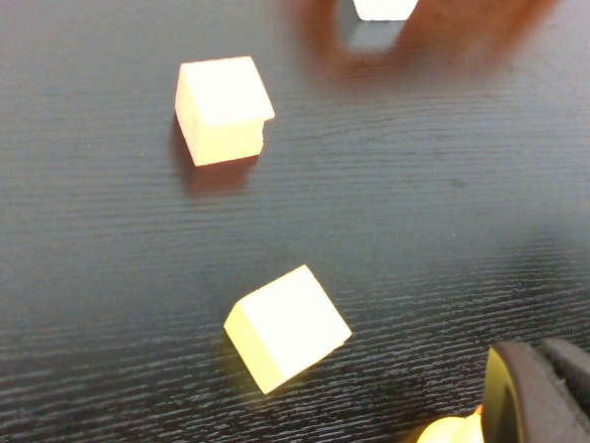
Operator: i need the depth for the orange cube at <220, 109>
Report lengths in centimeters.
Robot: 29.4 cm
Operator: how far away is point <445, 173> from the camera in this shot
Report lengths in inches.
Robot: 14.3 in
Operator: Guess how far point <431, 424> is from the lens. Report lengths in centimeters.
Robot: 28.4 cm
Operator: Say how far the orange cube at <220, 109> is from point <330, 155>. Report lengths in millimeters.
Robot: 78 mm
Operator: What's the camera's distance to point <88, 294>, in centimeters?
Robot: 27.2 cm
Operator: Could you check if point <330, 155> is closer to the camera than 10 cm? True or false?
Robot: False
